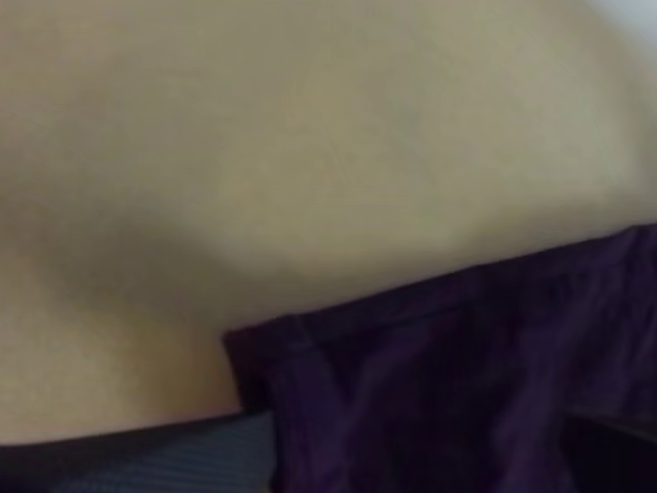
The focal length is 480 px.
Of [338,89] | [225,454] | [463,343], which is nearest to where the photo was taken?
[225,454]

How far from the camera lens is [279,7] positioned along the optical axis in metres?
0.184

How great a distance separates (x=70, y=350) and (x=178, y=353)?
1.33 inches

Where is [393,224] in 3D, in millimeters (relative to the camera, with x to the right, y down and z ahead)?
(23, -8, 170)

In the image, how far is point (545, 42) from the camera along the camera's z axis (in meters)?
0.243

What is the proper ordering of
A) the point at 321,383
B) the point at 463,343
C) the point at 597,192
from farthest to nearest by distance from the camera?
the point at 597,192
the point at 463,343
the point at 321,383

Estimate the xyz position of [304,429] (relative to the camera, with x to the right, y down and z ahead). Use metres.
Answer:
(-0.008, 0.051, 0.129)

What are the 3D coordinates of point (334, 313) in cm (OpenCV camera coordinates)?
(0.2, 2.1, 15.1)

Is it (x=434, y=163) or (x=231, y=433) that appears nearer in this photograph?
(x=231, y=433)

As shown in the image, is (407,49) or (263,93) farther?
(407,49)

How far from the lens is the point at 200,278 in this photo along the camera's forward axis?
143mm

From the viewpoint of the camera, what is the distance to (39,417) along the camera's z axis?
11.5cm

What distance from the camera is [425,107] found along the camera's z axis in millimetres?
192

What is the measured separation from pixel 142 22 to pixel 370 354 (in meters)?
0.150

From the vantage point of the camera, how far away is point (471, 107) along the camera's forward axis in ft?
0.662

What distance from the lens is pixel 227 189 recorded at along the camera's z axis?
15.4 centimetres

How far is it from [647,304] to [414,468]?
15.0cm

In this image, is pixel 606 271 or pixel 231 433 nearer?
pixel 231 433

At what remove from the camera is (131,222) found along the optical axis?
14.1 cm

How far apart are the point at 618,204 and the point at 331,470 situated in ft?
0.658

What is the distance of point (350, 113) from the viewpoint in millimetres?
179

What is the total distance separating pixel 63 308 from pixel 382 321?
4.00 inches

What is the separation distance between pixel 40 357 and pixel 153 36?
11.7 centimetres
